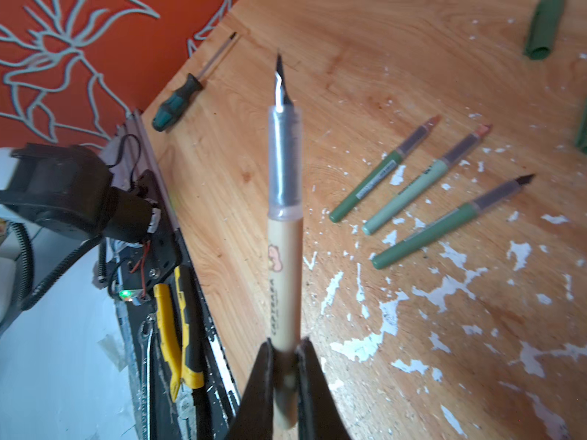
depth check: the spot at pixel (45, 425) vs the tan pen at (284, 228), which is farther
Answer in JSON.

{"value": "spot at pixel (45, 425)"}

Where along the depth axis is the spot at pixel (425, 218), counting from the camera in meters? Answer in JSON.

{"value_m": 0.203}

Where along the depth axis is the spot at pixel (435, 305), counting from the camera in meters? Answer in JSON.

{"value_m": 0.182}

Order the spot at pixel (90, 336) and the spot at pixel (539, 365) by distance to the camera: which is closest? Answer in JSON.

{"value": "spot at pixel (539, 365)"}

